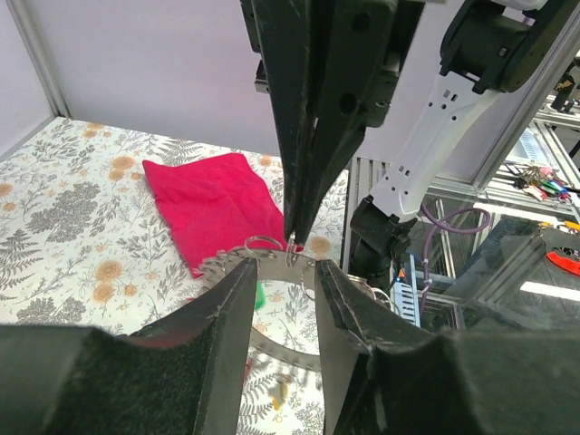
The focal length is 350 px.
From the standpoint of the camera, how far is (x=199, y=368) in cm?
6.4

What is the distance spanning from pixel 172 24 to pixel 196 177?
30.6 centimetres

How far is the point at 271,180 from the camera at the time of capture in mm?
756

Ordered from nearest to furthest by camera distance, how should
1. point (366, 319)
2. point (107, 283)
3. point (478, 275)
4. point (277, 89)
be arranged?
point (366, 319) < point (277, 89) < point (107, 283) < point (478, 275)

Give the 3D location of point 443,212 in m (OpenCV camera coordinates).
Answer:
(0.326, -0.021, 0.757)

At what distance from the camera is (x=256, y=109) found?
0.792 metres

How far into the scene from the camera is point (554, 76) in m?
0.629

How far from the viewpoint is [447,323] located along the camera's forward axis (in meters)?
0.564

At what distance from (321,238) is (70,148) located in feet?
1.902

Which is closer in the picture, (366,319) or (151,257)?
(366,319)

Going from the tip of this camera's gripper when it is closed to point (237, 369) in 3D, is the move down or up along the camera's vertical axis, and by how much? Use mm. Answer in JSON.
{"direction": "down", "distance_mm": 26}

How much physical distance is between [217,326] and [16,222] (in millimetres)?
702

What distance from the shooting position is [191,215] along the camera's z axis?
0.633m

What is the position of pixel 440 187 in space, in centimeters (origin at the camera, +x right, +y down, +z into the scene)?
(34.0, -8.1, 80.4)

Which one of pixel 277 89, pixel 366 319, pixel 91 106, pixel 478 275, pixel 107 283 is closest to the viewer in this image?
pixel 366 319

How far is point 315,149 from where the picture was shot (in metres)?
0.159

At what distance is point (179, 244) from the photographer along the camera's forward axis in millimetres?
596

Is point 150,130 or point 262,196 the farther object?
point 150,130

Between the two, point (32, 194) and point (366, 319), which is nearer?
point (366, 319)

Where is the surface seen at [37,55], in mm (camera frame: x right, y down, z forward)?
(-562, -368, 769)

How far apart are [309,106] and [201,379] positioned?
0.395 feet

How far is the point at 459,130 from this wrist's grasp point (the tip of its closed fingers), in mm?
364

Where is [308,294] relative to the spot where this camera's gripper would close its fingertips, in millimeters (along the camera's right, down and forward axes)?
(29, 96, 405)

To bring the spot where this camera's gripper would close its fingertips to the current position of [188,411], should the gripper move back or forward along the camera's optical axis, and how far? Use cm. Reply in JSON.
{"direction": "back", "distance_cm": 8.6}

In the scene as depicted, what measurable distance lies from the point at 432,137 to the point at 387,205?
11.1cm

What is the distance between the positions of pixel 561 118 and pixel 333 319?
1.325 metres

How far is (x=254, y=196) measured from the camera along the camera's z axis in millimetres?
685
